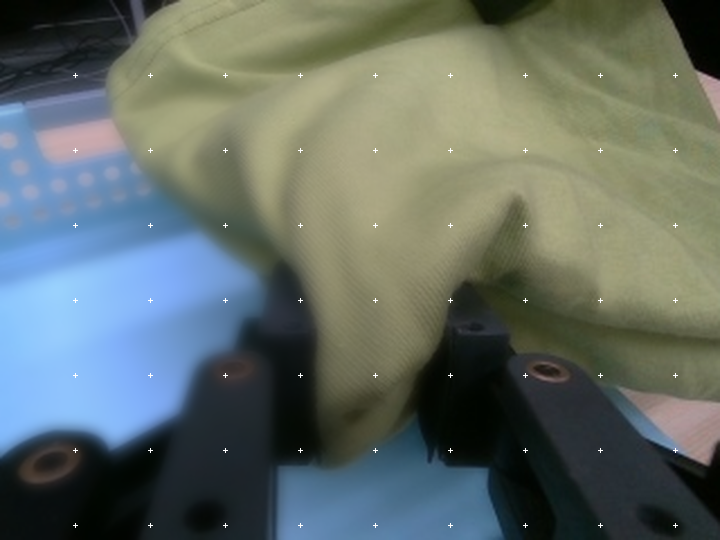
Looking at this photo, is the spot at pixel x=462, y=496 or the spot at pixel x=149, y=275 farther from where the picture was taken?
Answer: The spot at pixel x=149, y=275 lies farther out.
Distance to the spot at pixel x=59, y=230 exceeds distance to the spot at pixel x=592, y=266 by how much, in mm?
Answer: Estimated 176 mm.
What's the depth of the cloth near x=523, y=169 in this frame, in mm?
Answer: Estimated at 105 mm.
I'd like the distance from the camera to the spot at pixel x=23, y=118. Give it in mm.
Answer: The spot at pixel x=23, y=118 sits about 238 mm away.
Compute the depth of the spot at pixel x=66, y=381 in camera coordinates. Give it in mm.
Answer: Roughly 221 mm from the viewpoint.
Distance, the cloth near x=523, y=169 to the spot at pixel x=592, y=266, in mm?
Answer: ~24 mm
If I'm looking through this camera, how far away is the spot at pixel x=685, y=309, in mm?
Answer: Close to 113 mm.
